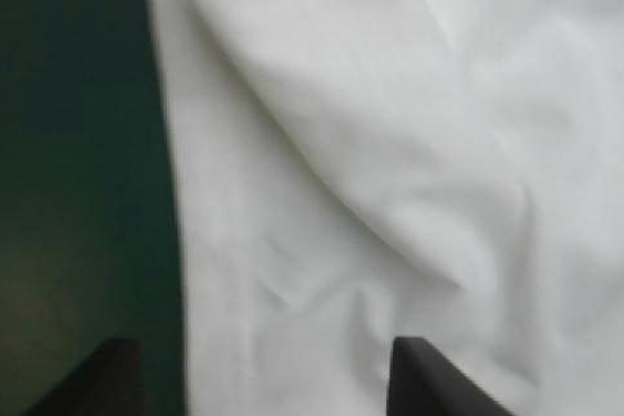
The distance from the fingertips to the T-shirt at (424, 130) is 104 mm.
